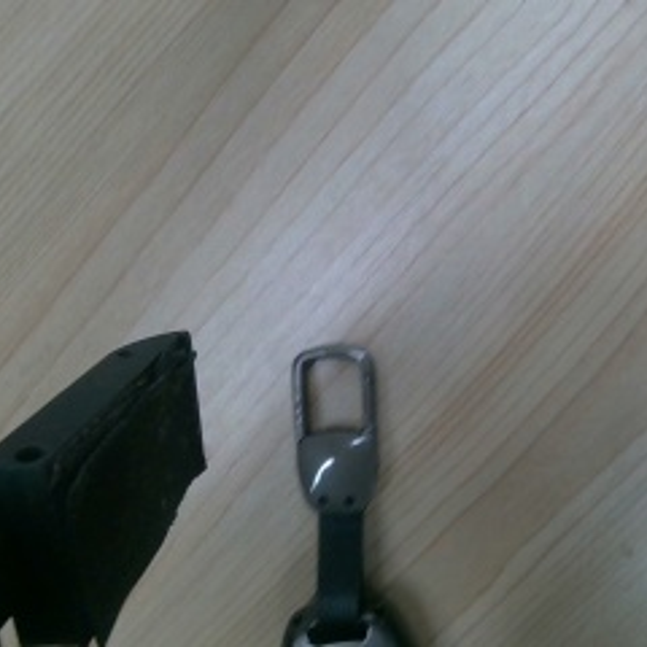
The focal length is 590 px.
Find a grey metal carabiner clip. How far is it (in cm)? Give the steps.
Position in the image: (338, 456)
Edge pixels: (335, 346), (335, 513)
Span in the image = 513 - 346 = 167 px
Physical span ≈ 4.2 cm
Distance = focal length × physical span / span in the image = 590 × 4.2 / 167 = 14.8 cm
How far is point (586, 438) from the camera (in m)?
0.150
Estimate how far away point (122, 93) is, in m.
0.158
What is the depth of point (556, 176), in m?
0.147
